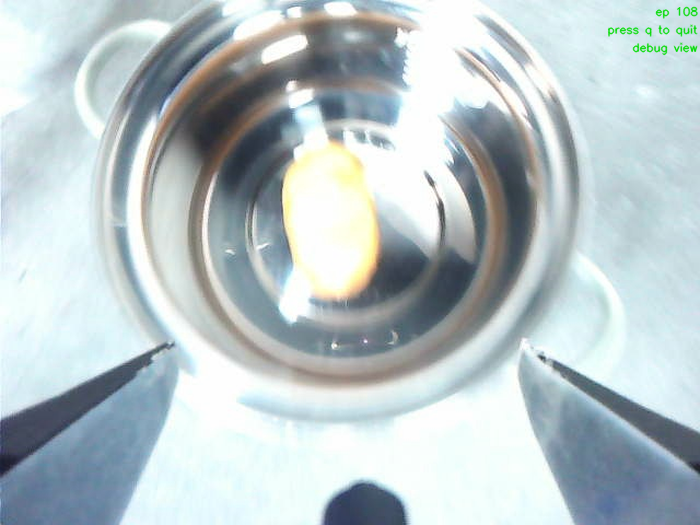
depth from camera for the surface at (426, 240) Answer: Approximately 0.335 m.
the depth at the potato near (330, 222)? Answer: Approximately 0.259 m.
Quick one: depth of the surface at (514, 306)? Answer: Approximately 0.257 m.
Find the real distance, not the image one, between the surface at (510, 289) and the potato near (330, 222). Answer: Approximately 0.102 m.
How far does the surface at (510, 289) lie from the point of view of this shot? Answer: Approximately 0.264 m.
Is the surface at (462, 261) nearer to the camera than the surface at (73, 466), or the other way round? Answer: The surface at (73, 466).
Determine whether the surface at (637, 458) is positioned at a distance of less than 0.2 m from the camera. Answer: Yes.
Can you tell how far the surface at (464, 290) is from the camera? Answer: Approximately 0.315 m.
